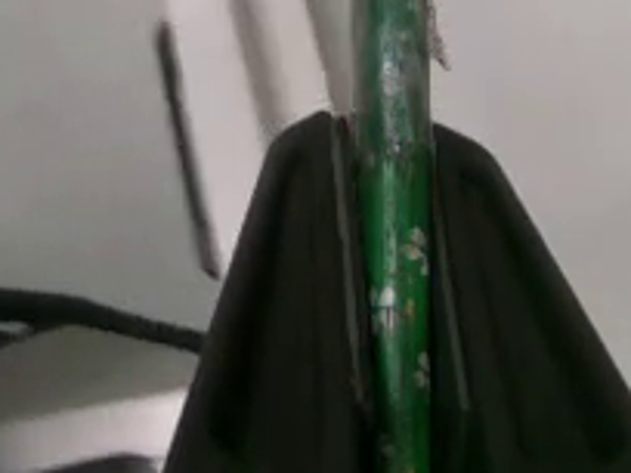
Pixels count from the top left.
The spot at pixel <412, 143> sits 0.11 metres from the camera.
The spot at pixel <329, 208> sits 0.11 metres from the camera.
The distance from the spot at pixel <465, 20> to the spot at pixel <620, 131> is 0.08 metres.
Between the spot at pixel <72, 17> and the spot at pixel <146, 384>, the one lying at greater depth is the spot at pixel <72, 17>.
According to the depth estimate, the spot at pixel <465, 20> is 0.44 metres from the camera.
